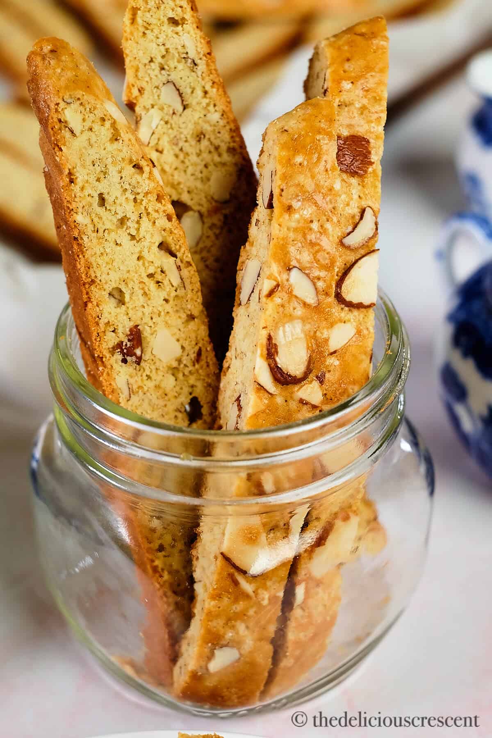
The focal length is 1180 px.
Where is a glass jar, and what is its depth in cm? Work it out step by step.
Pixel: (244, 535)
Edges: (40, 544), (427, 526)
Apparent size = sqrt((427 - 40)**2 + (544 - 526)**2) = 387 px
Actual size ~ 8.5 cm
Depth = focal length * actual size / apparent size = 1180 * 8.5 / 387 = 25.9 cm
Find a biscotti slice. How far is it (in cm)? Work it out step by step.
Pixel: (356, 240)
Edges: (284, 689), (367, 23)
Apparent size = sqrt((367 - 284)**2 + (689 - 23)**2) = 671 px
Actual size ~ 14.0 cm
Depth = focal length * actual size / apparent size = 1180 * 14.0 / 671 = 24.6 cm
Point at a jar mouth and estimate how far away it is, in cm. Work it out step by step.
Pixel: (135, 424)
Edges: (55, 395), (404, 383)
Apparent size = sqrt((404 - 55)**2 + (395 - 383)**2) = 349 px
Actual size ~ 7.4 cm
Depth = focal length * actual size / apparent size = 1180 * 7.4 / 349 = 25.0 cm
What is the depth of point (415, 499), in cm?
28.8
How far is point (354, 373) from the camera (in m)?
0.252
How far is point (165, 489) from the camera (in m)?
0.247
